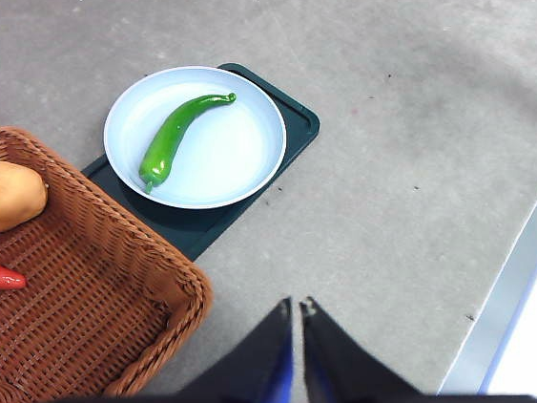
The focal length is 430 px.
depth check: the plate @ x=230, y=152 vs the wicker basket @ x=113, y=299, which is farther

the plate

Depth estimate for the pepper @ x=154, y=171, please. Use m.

0.464 meters

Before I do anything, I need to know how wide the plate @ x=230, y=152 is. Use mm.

203 millimeters

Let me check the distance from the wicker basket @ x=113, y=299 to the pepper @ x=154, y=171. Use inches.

5.5 inches

